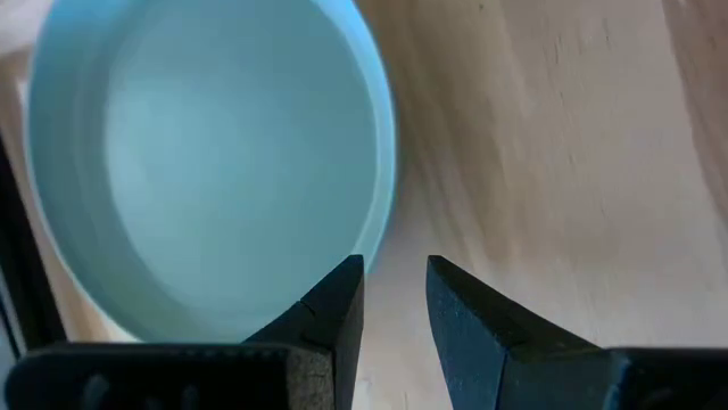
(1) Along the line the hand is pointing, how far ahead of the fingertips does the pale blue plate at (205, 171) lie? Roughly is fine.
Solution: 7 centimetres
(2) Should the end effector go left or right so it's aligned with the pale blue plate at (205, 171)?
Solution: left
